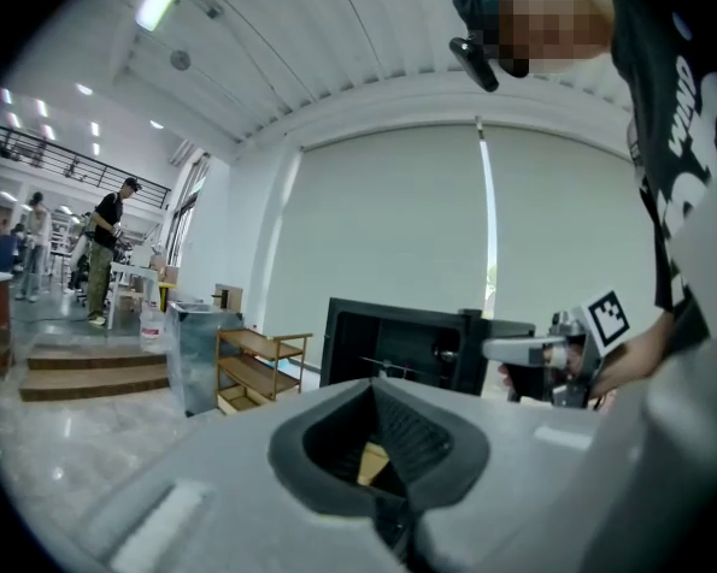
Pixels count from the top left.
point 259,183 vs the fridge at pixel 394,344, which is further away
Point 259,183
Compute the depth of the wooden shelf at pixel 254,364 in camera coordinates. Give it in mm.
~1210 millimetres
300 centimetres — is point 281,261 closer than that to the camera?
Yes
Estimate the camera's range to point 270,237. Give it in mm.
~1543 millimetres
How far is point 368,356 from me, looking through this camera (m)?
~0.674 metres
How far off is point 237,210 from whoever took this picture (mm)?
~1658 millimetres
